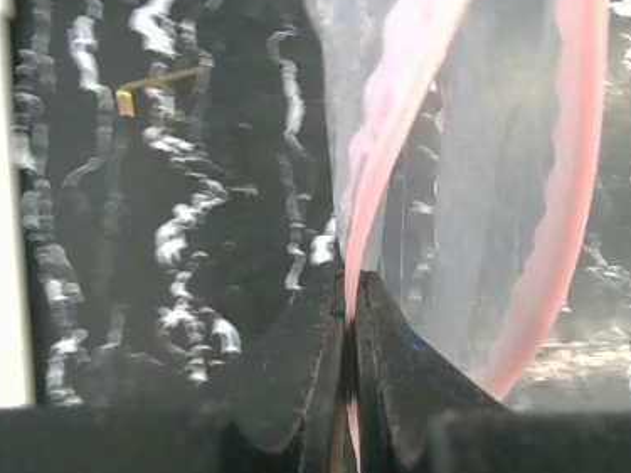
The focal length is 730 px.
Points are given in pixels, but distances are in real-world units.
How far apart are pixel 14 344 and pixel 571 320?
0.374 metres

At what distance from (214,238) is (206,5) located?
159 millimetres

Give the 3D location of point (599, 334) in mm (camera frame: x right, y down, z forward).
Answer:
(184, 63, 463)

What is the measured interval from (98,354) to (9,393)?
62mm

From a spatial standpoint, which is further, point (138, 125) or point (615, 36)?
point (138, 125)

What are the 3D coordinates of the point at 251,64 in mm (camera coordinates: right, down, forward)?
(-43, -117, 493)

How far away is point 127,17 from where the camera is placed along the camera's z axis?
1.661ft

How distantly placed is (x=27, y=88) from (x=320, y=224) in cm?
23.1

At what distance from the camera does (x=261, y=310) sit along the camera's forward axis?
50.2 cm

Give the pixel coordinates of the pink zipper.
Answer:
(579,37)

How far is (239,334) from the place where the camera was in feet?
1.660

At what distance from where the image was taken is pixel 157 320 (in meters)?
0.516

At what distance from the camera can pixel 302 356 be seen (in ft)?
0.320

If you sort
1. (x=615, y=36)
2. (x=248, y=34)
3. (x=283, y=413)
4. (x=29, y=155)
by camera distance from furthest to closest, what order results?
(x=29, y=155) → (x=248, y=34) → (x=615, y=36) → (x=283, y=413)

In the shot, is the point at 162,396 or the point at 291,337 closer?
the point at 291,337

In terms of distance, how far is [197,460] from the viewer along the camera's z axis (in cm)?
3.6

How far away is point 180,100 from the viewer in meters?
0.503

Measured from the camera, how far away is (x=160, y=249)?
512 mm
